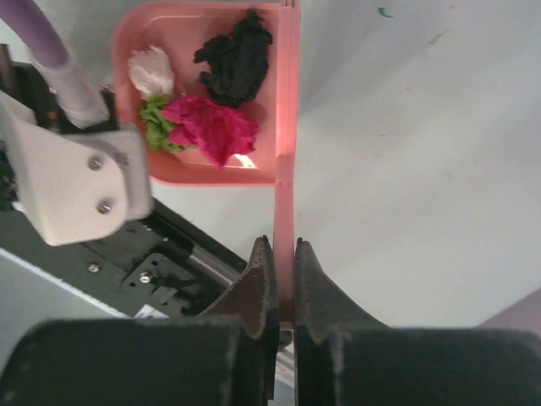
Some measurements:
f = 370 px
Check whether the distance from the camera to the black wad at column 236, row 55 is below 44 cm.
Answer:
yes
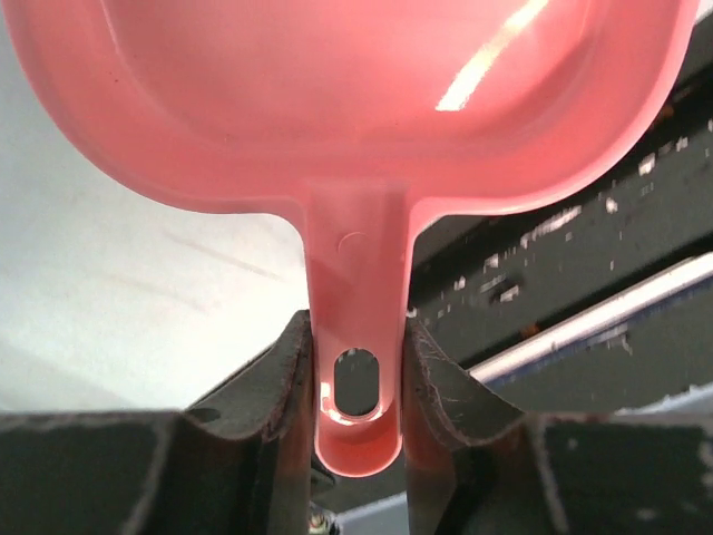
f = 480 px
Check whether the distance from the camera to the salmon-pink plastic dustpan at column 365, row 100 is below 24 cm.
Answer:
yes
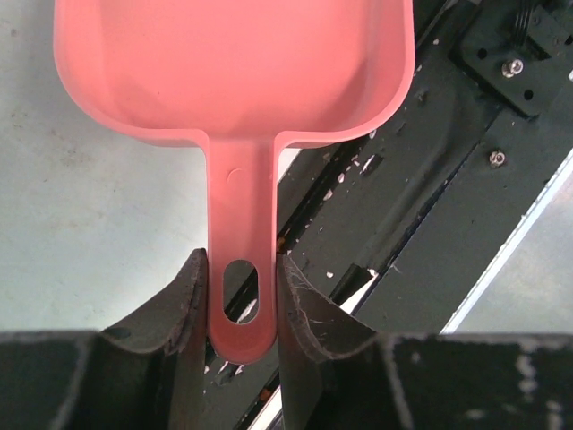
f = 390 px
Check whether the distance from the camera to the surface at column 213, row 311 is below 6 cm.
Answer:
no
